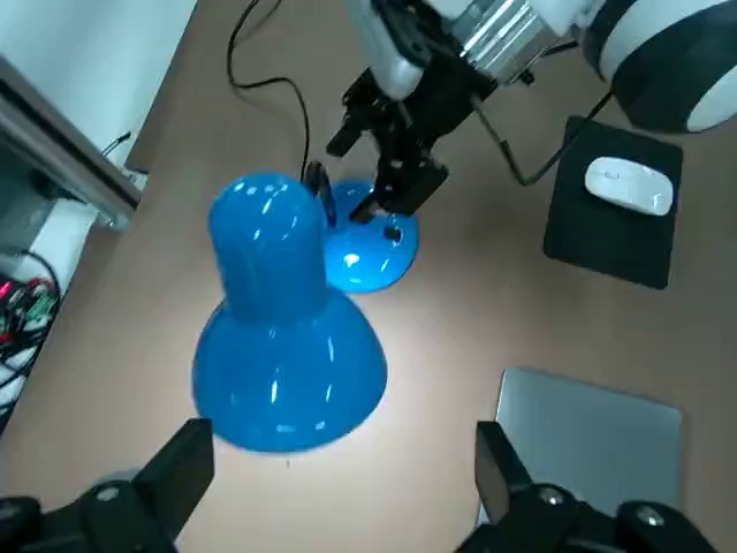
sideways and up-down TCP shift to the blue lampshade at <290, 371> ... Left: 31 mm / up: 0 mm
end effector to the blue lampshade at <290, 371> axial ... 59 mm
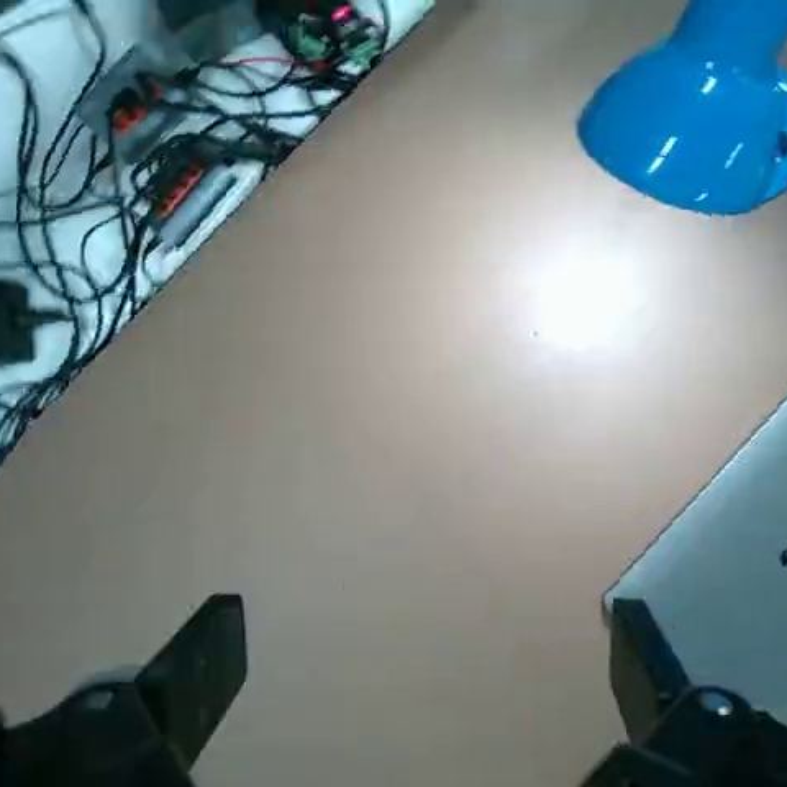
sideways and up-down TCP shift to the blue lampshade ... Right: 119 mm / up: 165 mm
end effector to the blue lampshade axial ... 175 mm
